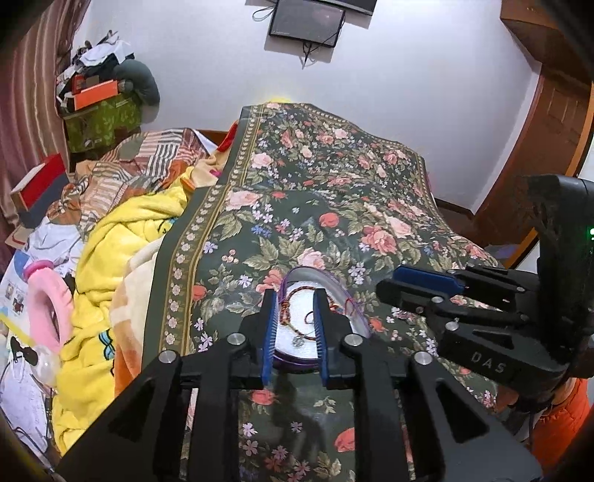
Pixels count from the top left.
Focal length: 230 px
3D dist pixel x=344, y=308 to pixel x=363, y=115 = 59.9 in
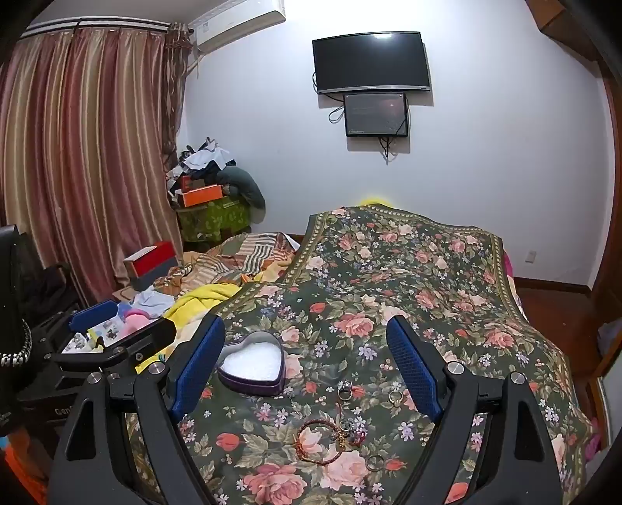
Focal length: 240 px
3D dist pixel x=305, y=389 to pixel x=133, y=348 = 9.6 in
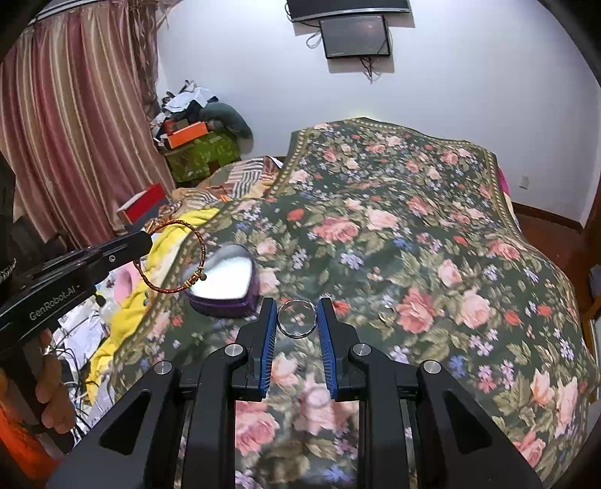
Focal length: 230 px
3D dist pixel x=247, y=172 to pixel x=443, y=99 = 49.7 in
